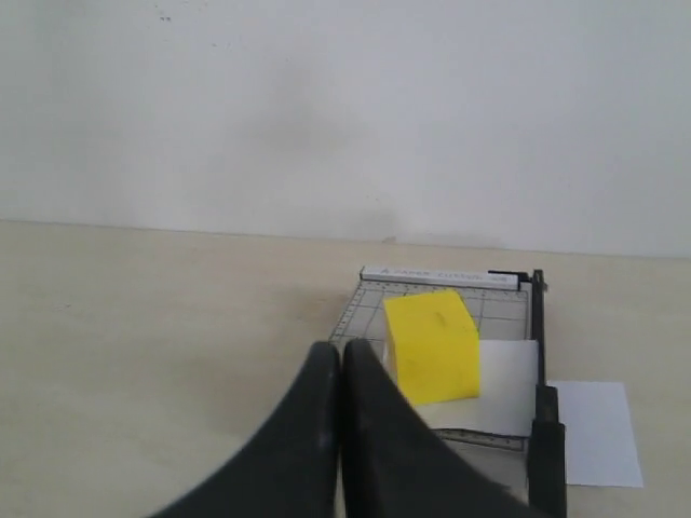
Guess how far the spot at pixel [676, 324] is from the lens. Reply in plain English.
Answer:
Somewhere near 20.4 in.
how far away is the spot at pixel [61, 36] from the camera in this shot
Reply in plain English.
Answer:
Around 30.4 in.
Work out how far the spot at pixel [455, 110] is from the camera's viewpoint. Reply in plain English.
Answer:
24.7 in, roughly.
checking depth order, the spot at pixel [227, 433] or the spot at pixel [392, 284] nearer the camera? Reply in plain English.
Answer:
The spot at pixel [227, 433], it seems.
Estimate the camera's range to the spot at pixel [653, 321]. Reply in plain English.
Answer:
Depth: 20.7 in.
